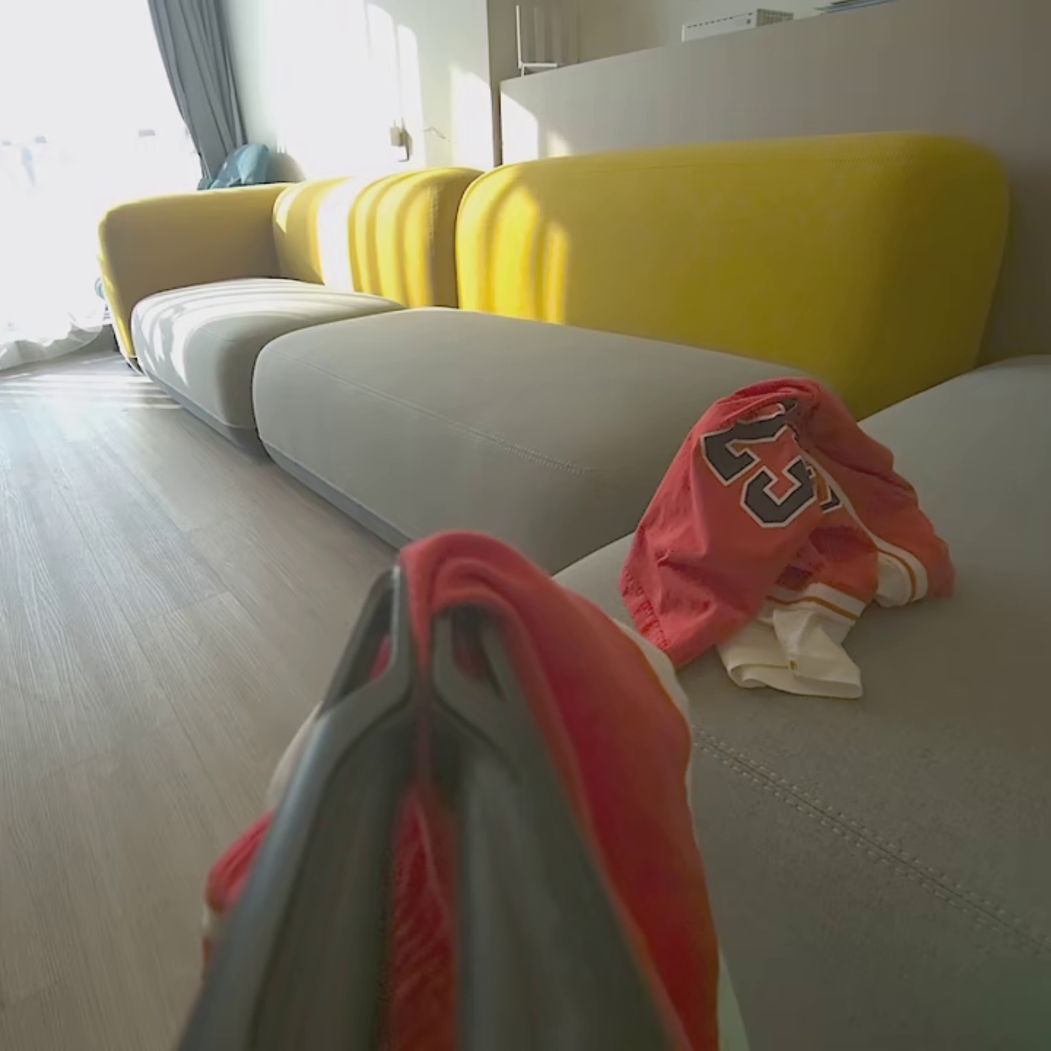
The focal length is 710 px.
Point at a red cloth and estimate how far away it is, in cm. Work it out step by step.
Position in the image: (780, 516)
Opposite edges: (737, 392), (792, 602)
Size in the image = √((792 − 737)² + (602 − 392)²) = 217 px
True size ≈ 14.8 cm
Distance from the camera = focal length × true size ÷ size in the image = 710 × 14.8 ÷ 217 = 48.4 cm
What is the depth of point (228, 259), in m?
2.815
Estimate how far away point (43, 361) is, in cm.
351.4
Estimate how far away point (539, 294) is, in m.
1.649
